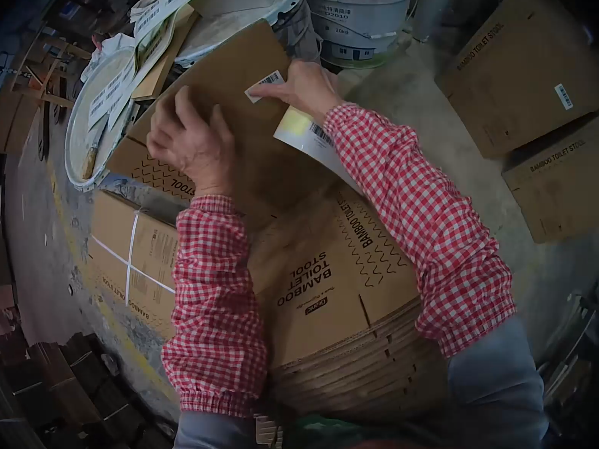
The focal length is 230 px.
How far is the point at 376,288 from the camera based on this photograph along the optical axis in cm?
25.0

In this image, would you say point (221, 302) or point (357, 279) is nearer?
point (221, 302)

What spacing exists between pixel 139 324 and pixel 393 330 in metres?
1.098

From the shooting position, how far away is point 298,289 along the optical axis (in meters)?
0.352

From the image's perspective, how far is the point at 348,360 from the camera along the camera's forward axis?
0.231 metres

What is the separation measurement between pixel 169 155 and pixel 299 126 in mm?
182

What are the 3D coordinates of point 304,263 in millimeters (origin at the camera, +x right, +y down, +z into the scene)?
(9, 69, 409)

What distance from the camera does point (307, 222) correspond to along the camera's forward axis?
55.2 cm

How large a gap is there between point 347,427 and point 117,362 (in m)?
1.368

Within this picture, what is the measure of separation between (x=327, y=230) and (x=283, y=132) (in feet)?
0.678

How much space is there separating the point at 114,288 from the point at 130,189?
19.03 inches

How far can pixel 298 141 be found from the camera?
31.5cm

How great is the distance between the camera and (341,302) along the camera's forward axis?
270 millimetres

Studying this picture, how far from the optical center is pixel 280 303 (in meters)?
0.351

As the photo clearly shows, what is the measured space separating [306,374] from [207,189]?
261 mm

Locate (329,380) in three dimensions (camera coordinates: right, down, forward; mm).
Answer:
(38, 187, 235)

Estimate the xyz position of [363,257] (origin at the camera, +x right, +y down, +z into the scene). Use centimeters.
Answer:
(8.8, 4.4, 30.9)

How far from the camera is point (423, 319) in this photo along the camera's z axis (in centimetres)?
16.5

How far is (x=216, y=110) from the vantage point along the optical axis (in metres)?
0.279
